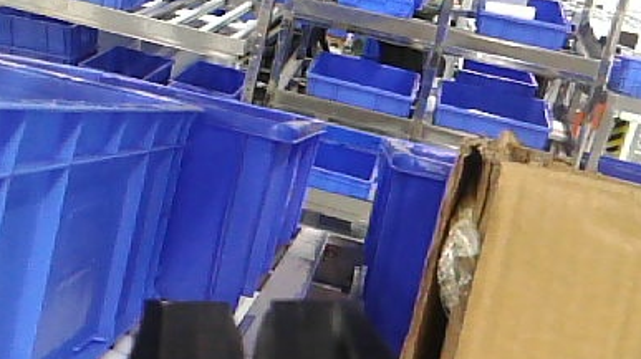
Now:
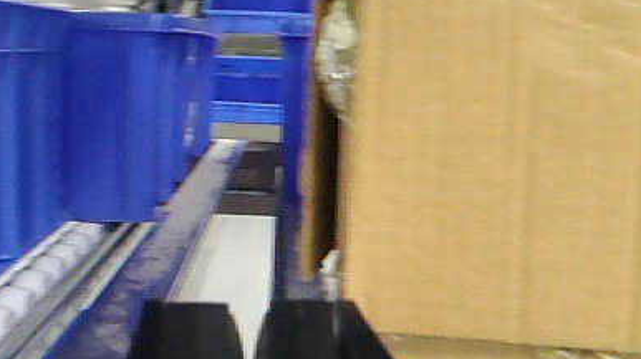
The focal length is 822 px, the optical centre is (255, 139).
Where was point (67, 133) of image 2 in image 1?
[171, 215]
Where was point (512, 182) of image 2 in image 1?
out of view
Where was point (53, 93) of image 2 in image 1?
[170, 182]
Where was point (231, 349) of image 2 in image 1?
on the gripper
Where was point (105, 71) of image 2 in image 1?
[219, 166]
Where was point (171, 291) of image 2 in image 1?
out of view
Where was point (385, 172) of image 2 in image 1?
out of view
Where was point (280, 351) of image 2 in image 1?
on the gripper
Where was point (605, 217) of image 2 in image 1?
out of view
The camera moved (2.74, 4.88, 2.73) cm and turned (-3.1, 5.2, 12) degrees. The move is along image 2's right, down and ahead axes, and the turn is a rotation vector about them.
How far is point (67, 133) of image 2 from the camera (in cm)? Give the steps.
In image 1: (171, 215)
Lens distortion: small
Corrected for the turn = (171, 215) rotated by (3.1, -5.2, -12) degrees = (109, 195)
Parallax in y = 195 - 133 = 62 px
Pixels from centre = 195 - 139 = 56 px
Depth = (focal length * move down - pixels from centre * move ahead) / parallax = (822 * 4.88 - 56 * 2.73) / 62 = (4011.36 - 152.88) / 62 = 3858.48 / 62 = 62.2 cm
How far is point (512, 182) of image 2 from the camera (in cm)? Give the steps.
In image 1: out of view, so can't triangulate
Depth by eye ≈ 30.6 cm
